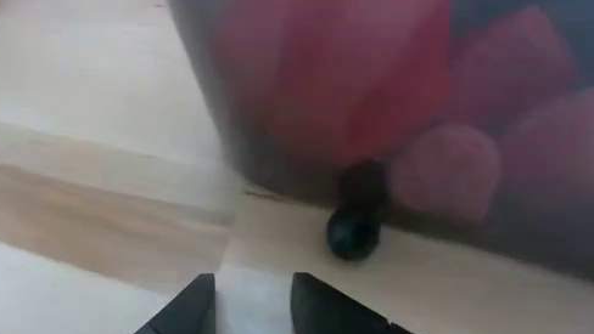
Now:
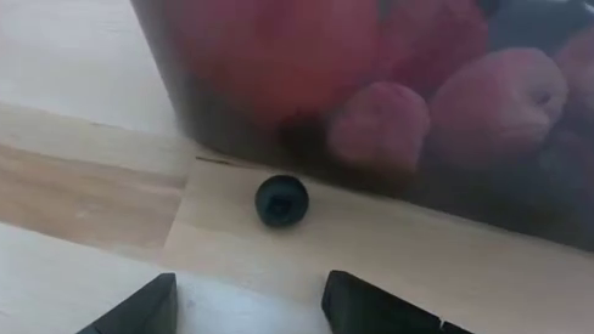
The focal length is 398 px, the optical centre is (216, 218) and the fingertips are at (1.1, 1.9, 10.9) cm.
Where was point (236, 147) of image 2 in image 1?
[288, 186]
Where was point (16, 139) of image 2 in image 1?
[60, 170]
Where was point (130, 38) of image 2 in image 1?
[175, 65]
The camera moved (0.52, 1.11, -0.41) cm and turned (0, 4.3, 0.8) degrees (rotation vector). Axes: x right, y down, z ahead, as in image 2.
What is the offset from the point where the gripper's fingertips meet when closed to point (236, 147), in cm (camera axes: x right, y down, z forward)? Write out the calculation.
In image 1: (288, 186)
Lens distortion: small
With the camera's turn undone = (288, 186) rotated by (0, -4.3, -0.8) degrees = (257, 186)
Parallax in y = 186 - 147 = 39 px
Pixels from centre = 186 - 218 = -32 px
Depth = (focal length * move down - pixels from centre * move ahead) / parallax = (398 * 1.11 - (-32) * (-0.41)) / 39 = (441.78 - 13.12) / 39 = 428.66 / 39 = 11.0 cm
Right of the camera = (x - centre x) * depth / focal length = (236 - 216) * 11.0 / 398 = 0.6 cm
Down from the camera = (y - centre y) * depth / focal length = (147 - 218) * 11.0 / 398 = -2.0 cm
From the fingertips = (right, down, depth) - fingertips = (0.6, -2.0, 11.0) - (1.1, 1.9, 10.9) = (-0.5, -3.9, 0.1) cm
Is that point where the fingertips would close? no
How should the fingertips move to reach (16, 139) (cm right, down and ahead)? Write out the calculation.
In image 1: (60, 170)
Lens distortion: small
With the camera's turn undone = (60, 170) rotated by (0, -4.3, -0.8) degrees = (24, 171)
Parallax in y = 171 - 139 = 32 px
Pixels from centre = 171 - 218 = -47 px
Depth = (focal length * move down - pixels from centre * move ahead) / parallax = (398 * 1.11 - (-47) * (-0.41)) / 32 = (441.78 - 19.27) / 32 = 422.51 / 32 = 13.2 cm
Right of the camera = (x - centre x) * depth / focal length = (16 - 216) * 13.2 / 398 = -6.6 cm
Down from the camera = (y - centre y) * depth / focal length = (139 - 218) * 13.2 / 398 = -2.6 cm
From the fingertips = (right, down, depth) - fingertips = (-6.6, -2.6, 13.2) - (1.1, 1.9, 10.9) = (-7.7, -4.5, 2.3) cm
Is that point where the fingertips would close? no
